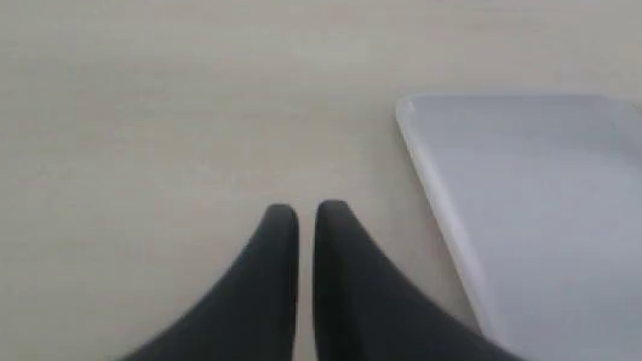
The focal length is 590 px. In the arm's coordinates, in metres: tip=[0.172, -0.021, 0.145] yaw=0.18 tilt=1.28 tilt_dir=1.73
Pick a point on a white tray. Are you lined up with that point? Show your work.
White tray: at (563, 201)
Going straight down, the gripper lands: below the image
Gap right in the image ≈ 0.180 m
Gap up in the image ≈ 0.204 m
Image right, in the arm's axes = (cos(yaw), sin(yaw)) = (cos(0.18), sin(0.18)) = (0.984, 0.179)
Image up, in the arm's axes = (-sin(yaw), cos(yaw)) = (-0.179, 0.984)
Move = gap right × image right + gap up × image up = 0.180 × (0.984, 0.179) + 0.204 × (-0.179, 0.984) = (0.141, 0.233) m
Goal = tip + move = (0.172, -0.021) + (0.141, 0.233) = (0.313, 0.212) m
Distance to move = √(0.141² + 0.233²) = 0.272 m
Lined up (within 0.02 m)? 0.272 ≥ 0.02, so no
